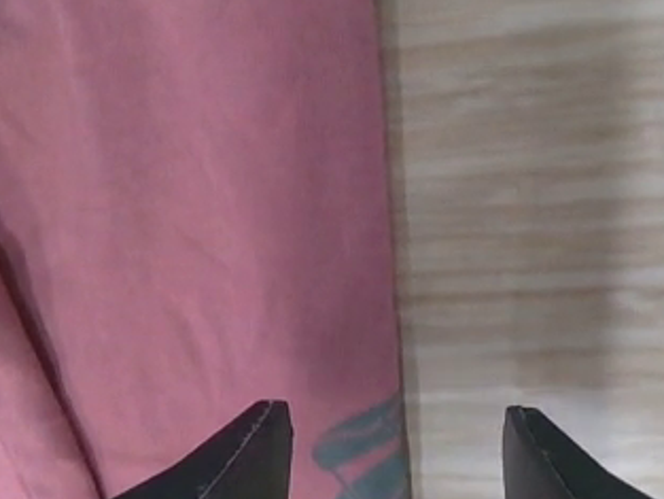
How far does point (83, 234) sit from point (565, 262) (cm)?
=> 9.7
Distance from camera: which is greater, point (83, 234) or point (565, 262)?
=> point (83, 234)
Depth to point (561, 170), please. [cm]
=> 14.1
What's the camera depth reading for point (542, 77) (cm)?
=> 13.7
